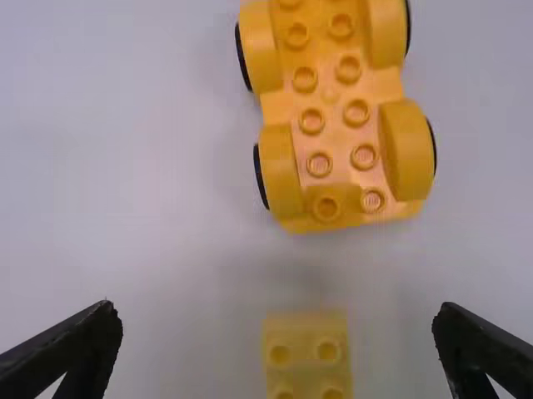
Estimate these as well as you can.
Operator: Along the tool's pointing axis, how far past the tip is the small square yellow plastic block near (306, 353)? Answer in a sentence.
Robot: The fingertips would come level with the small square yellow plastic block near (306, 353) after a forward move of 0.3 in.
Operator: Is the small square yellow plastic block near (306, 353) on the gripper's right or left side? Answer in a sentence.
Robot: Relative to my fingers, the small square yellow plastic block near (306, 353) is on my right.
